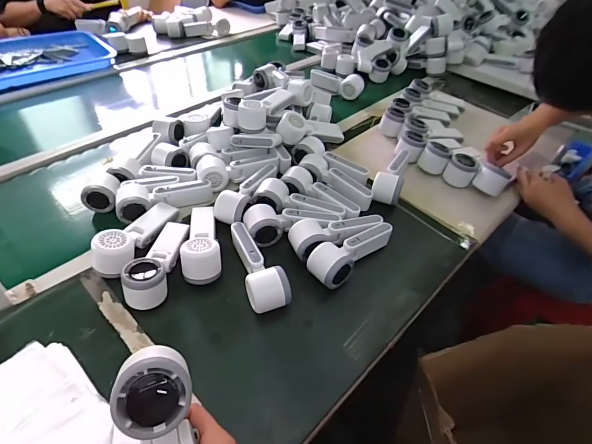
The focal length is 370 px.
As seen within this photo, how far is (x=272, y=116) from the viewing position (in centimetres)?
80.2

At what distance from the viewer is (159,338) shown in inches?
20.11

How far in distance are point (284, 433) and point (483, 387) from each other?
0.750m

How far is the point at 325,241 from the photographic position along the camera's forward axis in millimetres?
600

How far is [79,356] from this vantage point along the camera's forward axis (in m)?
0.479

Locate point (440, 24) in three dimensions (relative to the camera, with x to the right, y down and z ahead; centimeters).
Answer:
(42.8, -58.2, 108.8)

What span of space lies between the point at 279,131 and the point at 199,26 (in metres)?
0.851

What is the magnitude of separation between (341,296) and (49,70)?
1104mm

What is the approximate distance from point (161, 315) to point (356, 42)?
1025 mm

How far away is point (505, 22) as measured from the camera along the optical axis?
3.966 feet

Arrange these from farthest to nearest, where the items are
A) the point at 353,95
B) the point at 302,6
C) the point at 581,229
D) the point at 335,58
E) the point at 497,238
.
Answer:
the point at 302,6 → the point at 335,58 → the point at 353,95 → the point at 497,238 → the point at 581,229

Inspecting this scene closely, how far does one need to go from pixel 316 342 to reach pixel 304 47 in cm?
111.4

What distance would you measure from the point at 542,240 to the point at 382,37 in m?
0.794

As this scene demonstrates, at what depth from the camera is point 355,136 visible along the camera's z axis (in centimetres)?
89.4

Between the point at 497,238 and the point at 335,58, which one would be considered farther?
the point at 335,58

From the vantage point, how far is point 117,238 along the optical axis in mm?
554

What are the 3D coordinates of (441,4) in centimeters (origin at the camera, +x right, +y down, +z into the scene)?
(44.2, -65.9, 111.5)

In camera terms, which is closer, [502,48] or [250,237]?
[250,237]

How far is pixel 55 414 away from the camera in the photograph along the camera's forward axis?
14.95 inches

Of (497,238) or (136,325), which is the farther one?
(497,238)

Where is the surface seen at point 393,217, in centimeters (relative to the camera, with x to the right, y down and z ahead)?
(19.4, -0.9, 72.9)

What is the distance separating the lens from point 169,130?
0.806 m

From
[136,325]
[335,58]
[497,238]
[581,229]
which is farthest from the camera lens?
[335,58]
